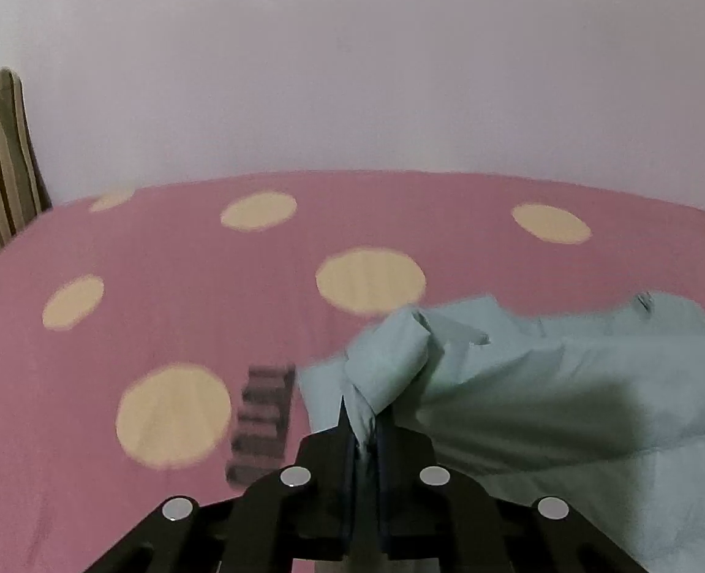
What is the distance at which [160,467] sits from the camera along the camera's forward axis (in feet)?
0.748

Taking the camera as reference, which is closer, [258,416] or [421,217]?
[258,416]

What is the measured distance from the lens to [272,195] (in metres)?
0.542

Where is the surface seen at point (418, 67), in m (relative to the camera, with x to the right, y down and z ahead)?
(0.097, -0.336, 0.502)

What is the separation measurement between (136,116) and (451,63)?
0.571m

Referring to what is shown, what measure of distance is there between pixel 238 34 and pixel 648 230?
2.321ft

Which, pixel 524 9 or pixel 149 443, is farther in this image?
pixel 524 9

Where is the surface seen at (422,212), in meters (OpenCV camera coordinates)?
(0.090, -0.096, 0.473)

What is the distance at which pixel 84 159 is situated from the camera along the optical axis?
0.653 m

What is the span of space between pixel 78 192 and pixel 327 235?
0.694 m

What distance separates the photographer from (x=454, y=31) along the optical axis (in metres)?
0.458

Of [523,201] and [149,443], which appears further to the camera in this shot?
[523,201]

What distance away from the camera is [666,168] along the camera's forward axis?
49.1 centimetres

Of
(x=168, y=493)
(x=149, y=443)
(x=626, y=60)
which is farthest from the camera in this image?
(x=626, y=60)

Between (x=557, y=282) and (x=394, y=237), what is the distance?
0.190 m

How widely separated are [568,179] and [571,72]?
0.623ft

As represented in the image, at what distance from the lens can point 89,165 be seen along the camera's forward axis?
66.1 cm

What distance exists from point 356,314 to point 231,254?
0.185 m

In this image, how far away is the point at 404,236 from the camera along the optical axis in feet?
1.422

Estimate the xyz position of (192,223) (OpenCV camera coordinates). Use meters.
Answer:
(-0.231, -0.093, 0.506)

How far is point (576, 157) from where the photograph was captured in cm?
53.2

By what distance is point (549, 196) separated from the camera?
0.503m

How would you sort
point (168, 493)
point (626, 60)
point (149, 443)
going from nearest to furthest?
1. point (168, 493)
2. point (149, 443)
3. point (626, 60)
